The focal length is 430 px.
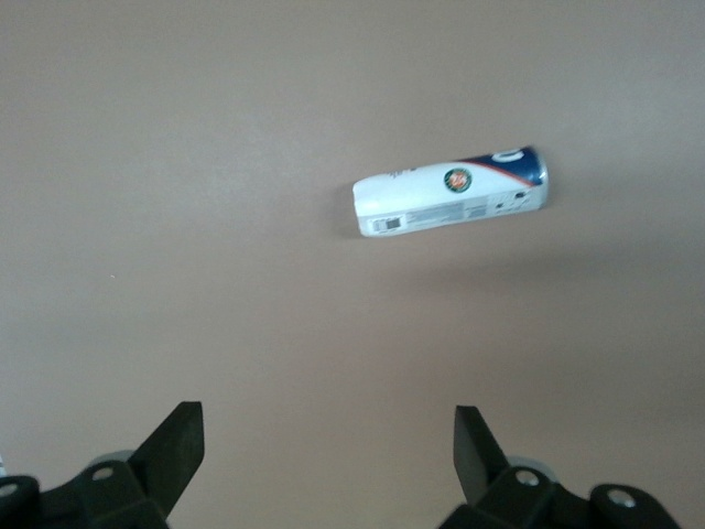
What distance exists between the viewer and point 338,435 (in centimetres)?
61.9

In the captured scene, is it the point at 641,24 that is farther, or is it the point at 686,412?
the point at 686,412

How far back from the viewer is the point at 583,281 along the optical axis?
0.55 meters

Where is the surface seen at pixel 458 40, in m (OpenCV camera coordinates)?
(0.123, -0.275, 0.508)

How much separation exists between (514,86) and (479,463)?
1.662 ft

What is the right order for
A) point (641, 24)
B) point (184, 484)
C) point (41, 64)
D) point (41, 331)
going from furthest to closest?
point (41, 331) > point (41, 64) > point (641, 24) > point (184, 484)

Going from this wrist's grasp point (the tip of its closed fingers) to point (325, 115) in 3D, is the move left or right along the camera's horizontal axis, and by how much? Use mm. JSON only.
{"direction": "left", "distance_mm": 28}

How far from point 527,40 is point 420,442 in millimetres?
543

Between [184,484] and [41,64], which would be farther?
[41,64]

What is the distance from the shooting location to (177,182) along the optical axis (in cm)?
56.6

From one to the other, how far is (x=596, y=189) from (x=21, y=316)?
2.672ft

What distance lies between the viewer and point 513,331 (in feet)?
1.87

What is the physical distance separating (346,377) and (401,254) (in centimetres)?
19.1

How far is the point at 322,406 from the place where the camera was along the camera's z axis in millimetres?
612

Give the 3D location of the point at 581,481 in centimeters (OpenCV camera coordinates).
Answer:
(32.1, 30.2, 60.3)

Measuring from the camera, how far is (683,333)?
55.3 cm

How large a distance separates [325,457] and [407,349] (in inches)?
8.17

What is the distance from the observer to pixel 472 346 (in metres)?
0.58

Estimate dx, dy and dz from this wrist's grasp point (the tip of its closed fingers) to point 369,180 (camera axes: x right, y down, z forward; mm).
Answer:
(26, -167, 337)

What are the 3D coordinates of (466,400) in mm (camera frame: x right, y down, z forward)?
(154, 183, 594)

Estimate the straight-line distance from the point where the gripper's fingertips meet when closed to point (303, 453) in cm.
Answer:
51.5

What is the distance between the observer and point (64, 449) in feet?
2.16

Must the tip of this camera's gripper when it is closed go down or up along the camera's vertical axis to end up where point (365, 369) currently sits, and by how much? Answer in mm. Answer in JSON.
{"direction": "down", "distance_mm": 78}

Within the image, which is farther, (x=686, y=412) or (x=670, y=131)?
(x=686, y=412)

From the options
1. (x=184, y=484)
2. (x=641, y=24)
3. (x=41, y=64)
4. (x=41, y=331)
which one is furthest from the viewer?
(x=41, y=331)

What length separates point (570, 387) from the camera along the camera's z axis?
0.58 meters

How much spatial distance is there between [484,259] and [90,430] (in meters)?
0.64
